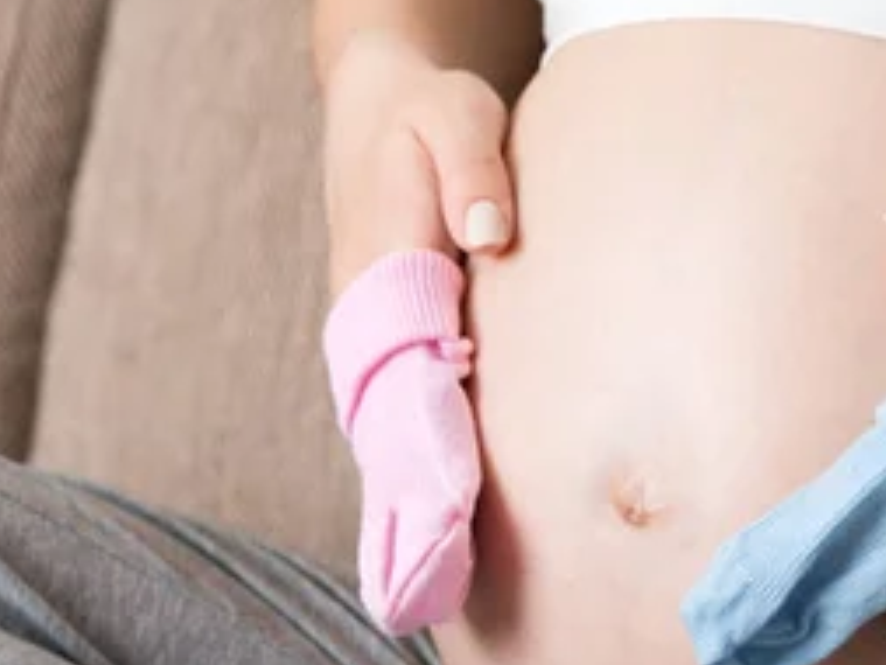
The actual length of the pink baby sock at (407, 435) is close to 10.5 centimeters.
The range from the camera to the pink baby sock at (407, 435) is 96.1 centimeters.
